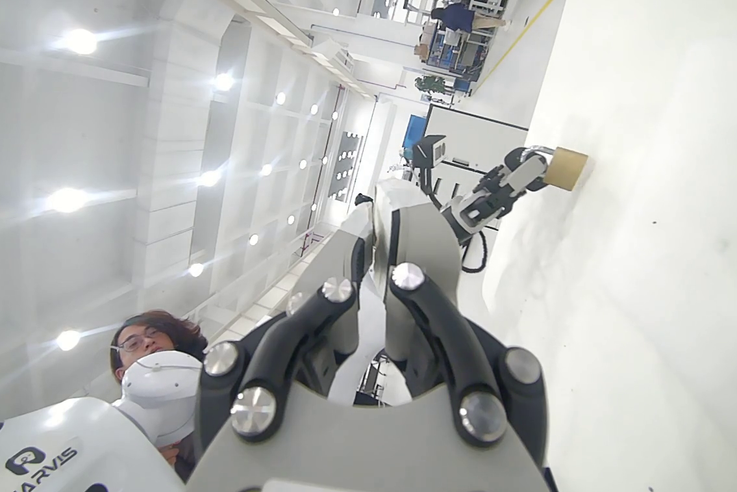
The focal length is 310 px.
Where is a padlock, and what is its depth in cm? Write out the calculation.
Position in the image: (569, 168)
Opposite edges: (560, 187), (572, 150)
Size in the image = √((572 - 560)² + (187 - 150)²) = 39 px
Actual size ≈ 4.1 cm
Distance from the camera = focal length × actual size / size in the image = 310 × 4.1 / 39 = 32.6 cm
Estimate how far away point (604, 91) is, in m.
0.325
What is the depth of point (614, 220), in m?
0.256
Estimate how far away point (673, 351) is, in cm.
16.7
